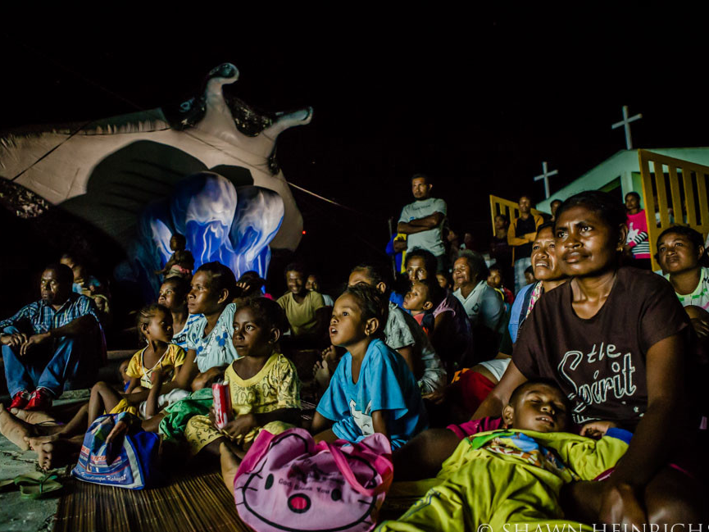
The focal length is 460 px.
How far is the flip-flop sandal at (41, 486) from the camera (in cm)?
185.0
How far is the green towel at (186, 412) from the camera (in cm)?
246.5
